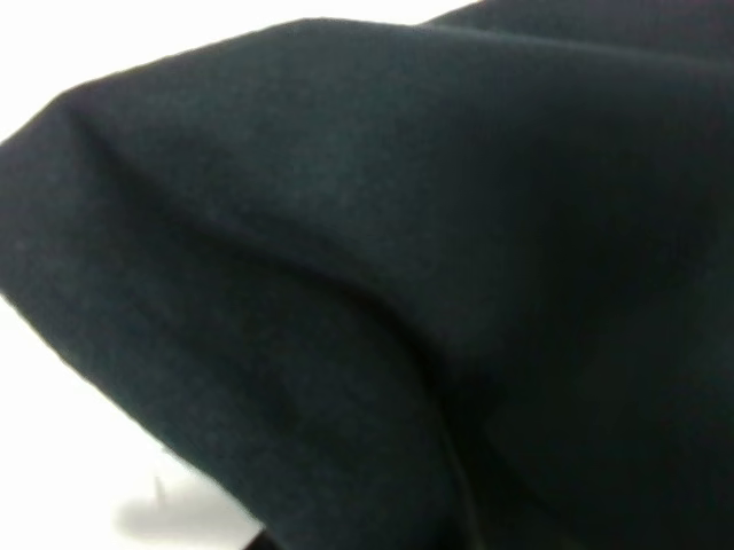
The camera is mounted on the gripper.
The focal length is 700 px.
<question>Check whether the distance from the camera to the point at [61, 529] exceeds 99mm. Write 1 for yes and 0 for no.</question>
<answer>1</answer>
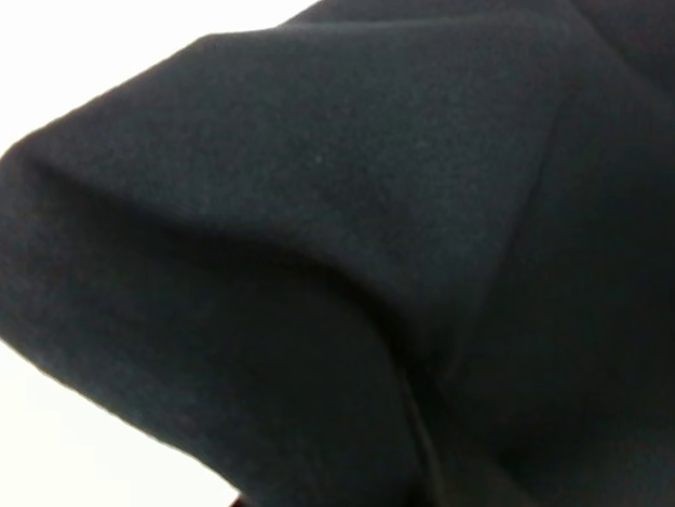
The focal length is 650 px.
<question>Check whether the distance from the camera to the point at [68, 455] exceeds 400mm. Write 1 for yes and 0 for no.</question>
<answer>0</answer>
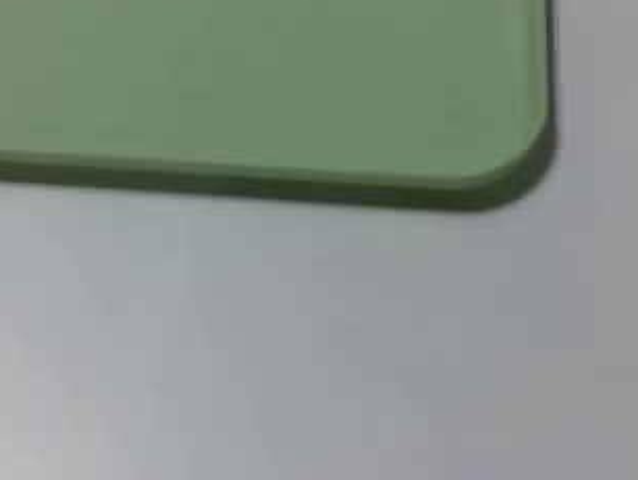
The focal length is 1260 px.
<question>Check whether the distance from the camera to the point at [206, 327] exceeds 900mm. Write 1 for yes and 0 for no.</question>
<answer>0</answer>
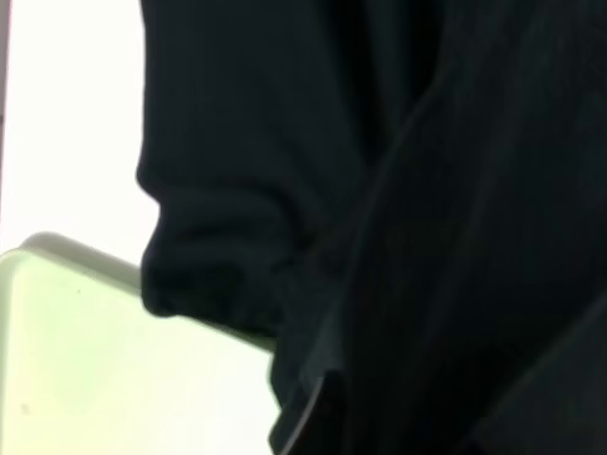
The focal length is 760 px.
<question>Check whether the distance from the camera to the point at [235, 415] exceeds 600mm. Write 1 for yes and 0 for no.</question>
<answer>0</answer>
